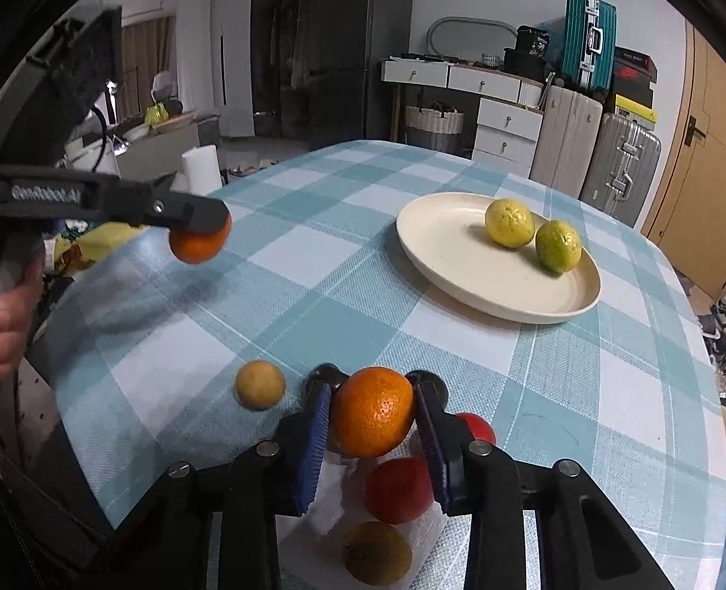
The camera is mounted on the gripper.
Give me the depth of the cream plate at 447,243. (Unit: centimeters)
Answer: 27.7 centimeters
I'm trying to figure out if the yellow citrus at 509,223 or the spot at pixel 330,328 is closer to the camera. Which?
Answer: the spot at pixel 330,328
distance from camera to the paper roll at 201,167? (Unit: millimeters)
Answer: 500 millimeters
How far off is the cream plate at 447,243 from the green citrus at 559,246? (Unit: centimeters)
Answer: 10.7 centimeters
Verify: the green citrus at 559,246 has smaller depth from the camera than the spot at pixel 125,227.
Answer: yep
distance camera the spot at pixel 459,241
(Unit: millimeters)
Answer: 281 millimeters
